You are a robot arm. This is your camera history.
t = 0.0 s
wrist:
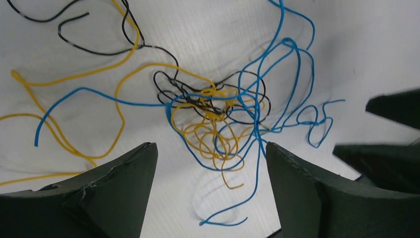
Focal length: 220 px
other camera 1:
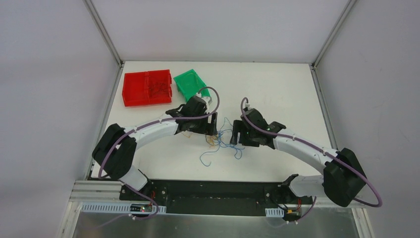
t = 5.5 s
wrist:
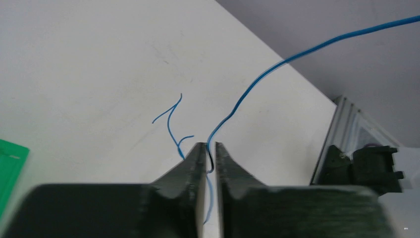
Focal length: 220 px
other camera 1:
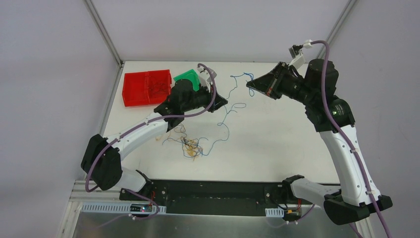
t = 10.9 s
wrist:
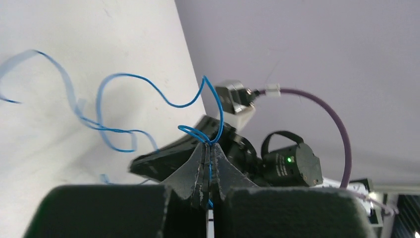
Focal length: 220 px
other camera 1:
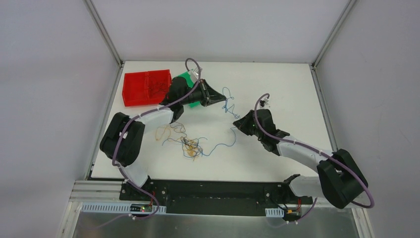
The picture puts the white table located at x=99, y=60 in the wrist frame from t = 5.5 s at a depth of 40.9cm.
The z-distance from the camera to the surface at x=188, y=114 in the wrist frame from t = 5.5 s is 43.5cm.
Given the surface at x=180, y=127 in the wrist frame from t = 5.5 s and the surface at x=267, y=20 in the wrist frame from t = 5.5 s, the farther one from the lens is the surface at x=267, y=20 in the wrist frame from t = 5.5 s.
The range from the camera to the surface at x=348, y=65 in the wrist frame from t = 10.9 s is 58.5cm.
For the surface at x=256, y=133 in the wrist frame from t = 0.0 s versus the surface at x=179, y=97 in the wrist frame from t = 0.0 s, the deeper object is the surface at x=256, y=133 in the wrist frame from t = 0.0 s.
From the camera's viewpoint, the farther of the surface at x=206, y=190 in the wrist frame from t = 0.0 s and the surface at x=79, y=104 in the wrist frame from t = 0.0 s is the surface at x=206, y=190 in the wrist frame from t = 0.0 s.
